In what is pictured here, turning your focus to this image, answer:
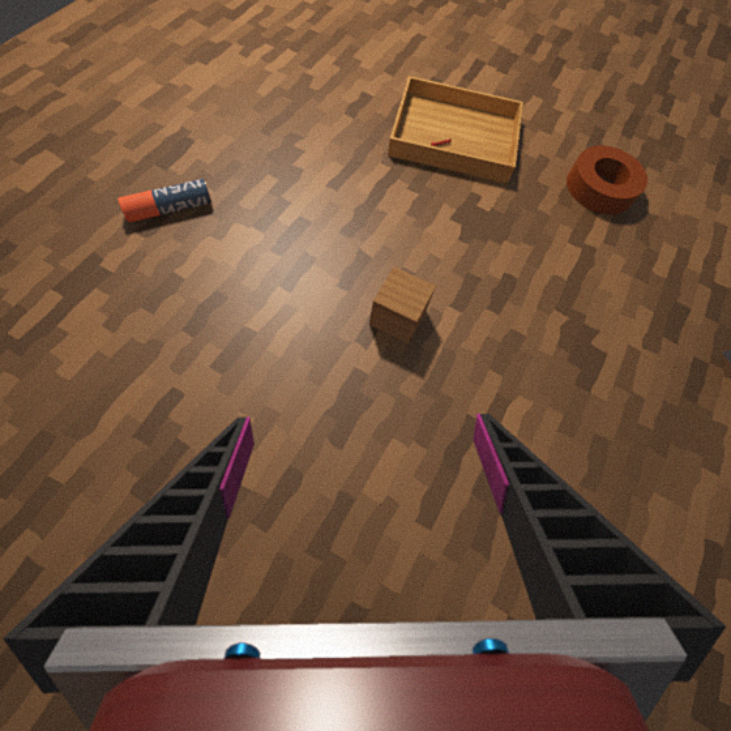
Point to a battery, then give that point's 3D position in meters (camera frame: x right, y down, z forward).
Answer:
(165,200), at (-0.154, -0.127, 0.331)

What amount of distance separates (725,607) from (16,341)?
1.580ft

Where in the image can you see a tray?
(461, 124)

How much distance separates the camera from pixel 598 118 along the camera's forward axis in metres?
0.435

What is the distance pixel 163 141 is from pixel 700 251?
475 millimetres

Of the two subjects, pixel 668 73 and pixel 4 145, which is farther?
pixel 668 73

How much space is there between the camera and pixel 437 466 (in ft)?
0.919

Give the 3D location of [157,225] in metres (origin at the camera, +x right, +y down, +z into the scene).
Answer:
(-0.164, -0.111, 0.340)

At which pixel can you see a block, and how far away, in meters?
(401, 304), 0.289 meters

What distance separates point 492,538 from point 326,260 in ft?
0.754

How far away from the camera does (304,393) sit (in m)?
0.293

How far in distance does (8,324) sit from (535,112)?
0.490 meters

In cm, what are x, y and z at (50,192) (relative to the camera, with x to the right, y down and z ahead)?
(-25.2, -13.8, 34.5)

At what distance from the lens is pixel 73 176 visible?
353mm

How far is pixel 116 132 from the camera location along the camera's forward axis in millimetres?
377

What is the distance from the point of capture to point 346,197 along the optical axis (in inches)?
14.44

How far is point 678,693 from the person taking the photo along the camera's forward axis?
0.239 m

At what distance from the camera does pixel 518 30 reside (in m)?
0.486

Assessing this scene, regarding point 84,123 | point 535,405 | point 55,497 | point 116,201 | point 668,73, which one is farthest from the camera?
point 668,73
